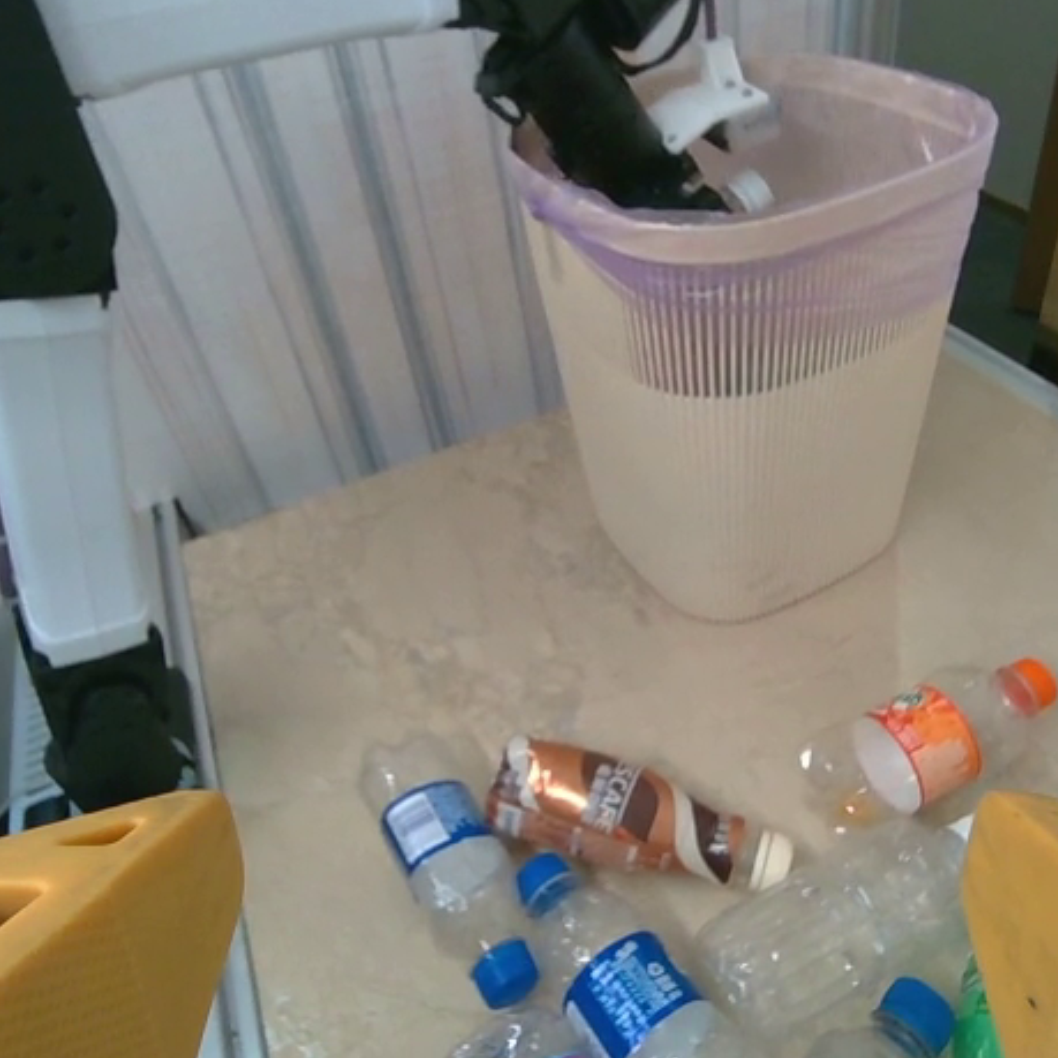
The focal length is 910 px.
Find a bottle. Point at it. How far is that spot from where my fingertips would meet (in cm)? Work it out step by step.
Where the fingertips would meet: at (600, 833), depth ≈ 9.4 cm
Bottle: at (448, 851), depth ≈ 46.8 cm
Forward = object depth - fingertip depth = 46.8 - 9.4 = 37.4 cm
Right of the fingertips ≈ -7.6 cm
Down from the fingertips ≈ 14.4 cm
Total distance = √(forward² + right² + down²) = √(37.4² + (-7.6)² + 14.4²) = 40.8 cm
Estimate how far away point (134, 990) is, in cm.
7.5
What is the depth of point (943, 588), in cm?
63.7
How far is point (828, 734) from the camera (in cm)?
51.4
